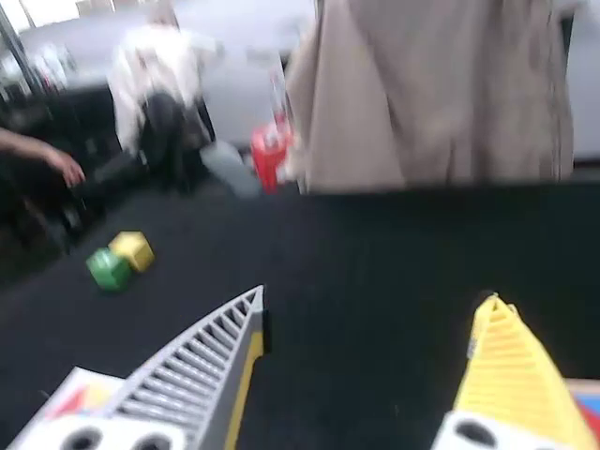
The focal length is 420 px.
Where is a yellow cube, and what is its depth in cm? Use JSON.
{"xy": [133, 249], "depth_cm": 57.3}
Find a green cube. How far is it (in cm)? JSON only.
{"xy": [108, 268], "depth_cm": 54.8}
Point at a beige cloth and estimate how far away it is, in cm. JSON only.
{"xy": [431, 95], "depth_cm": 57.2}
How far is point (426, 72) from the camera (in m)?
0.558
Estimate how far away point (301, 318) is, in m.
0.410
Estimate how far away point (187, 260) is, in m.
0.564
